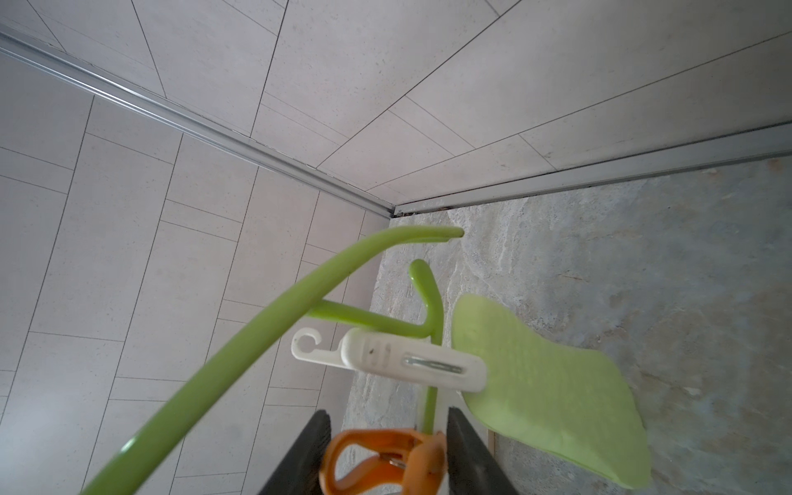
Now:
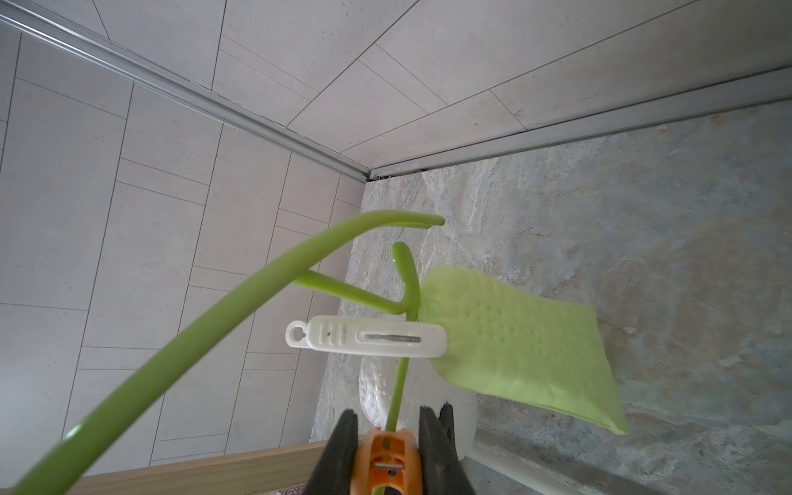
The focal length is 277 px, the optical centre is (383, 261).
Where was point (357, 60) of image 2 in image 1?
[387, 110]
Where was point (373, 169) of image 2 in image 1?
[398, 205]
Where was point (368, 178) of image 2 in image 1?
[392, 215]
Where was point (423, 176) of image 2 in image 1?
[449, 214]
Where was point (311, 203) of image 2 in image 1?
[336, 238]
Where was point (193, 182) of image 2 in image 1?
[228, 220]
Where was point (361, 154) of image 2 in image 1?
[386, 192]
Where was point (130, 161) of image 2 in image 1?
[173, 202]
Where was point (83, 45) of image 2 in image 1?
[144, 103]
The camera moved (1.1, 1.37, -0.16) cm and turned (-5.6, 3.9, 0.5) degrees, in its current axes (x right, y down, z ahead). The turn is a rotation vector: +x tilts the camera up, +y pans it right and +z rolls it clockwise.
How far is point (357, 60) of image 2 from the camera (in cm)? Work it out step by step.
Match in image 1: (387, 110)
Lens distortion: small, but non-square pixels can throw off triangulation
Depth ≈ 32.4 cm
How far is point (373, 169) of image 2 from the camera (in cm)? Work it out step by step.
Match in image 1: (398, 205)
Lens distortion: small
Without the rotation = (398, 205) rotated by (5.6, -3.9, -0.5) degrees = (379, 176)
Disparity in y = 176 − 169 = 7 px, too small to triangulate
Depth ≈ 66.9 cm
